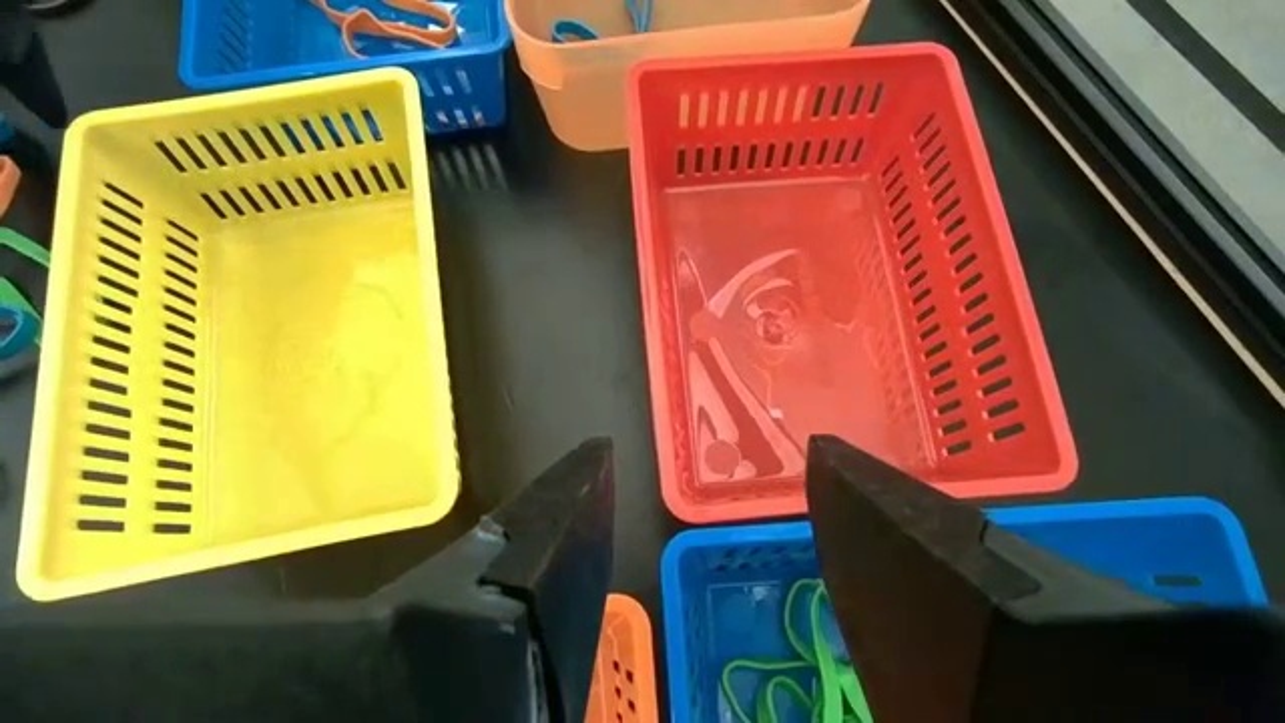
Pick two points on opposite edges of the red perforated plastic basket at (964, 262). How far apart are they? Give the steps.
Real size ≈ 11.5 cm
Edges: (643, 294), (1019, 261)
Apparent size = √((1019 − 643)² + (294 − 261)²) = 377 px
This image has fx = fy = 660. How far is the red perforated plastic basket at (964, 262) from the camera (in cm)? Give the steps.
Distance = focal length × real size / apparent size = 660 × 11.5 / 377 = 20.1 cm
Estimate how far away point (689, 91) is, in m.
0.226
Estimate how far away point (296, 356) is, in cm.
24.2
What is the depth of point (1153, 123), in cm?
26.0
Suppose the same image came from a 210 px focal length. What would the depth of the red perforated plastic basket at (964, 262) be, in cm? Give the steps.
Distance = focal length × real size / apparent size = 210 × 11.5 / 377 = 6.4 cm
